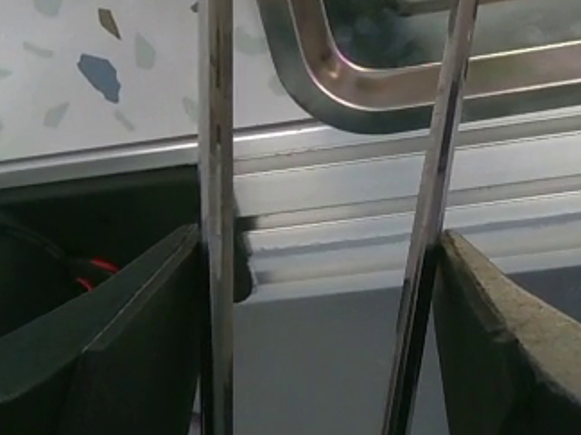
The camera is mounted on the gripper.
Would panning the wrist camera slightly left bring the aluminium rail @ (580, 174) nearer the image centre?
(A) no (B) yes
(A)
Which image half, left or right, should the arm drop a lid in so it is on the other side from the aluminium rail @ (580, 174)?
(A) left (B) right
(A)
